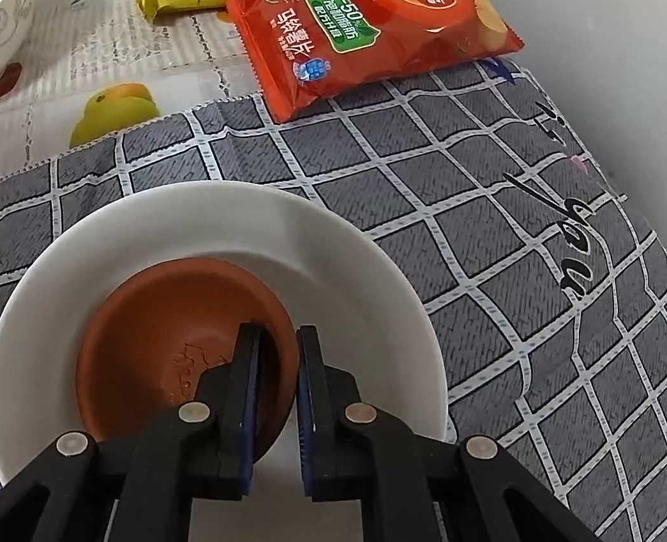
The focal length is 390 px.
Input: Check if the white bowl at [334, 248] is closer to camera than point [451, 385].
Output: Yes
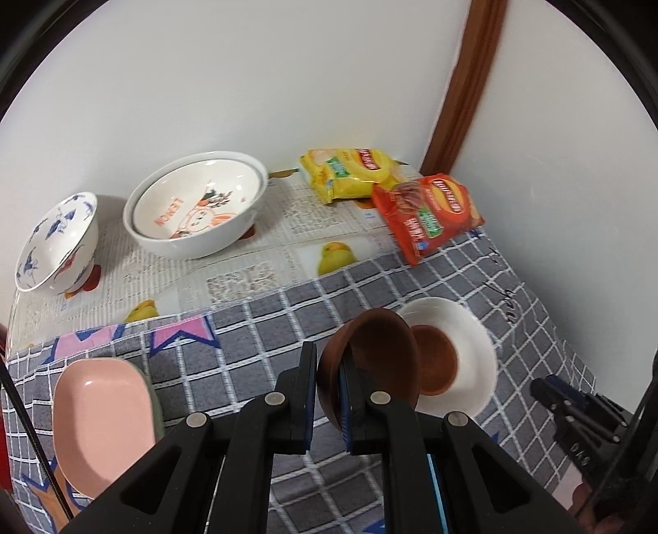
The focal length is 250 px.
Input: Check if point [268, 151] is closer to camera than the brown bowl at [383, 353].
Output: No
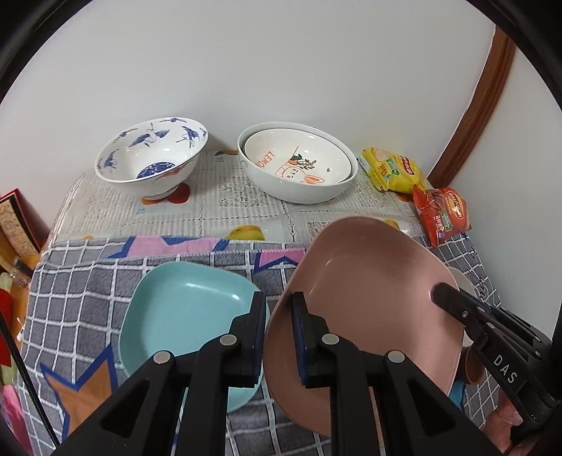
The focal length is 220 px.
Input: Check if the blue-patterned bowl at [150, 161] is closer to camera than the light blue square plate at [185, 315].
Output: No
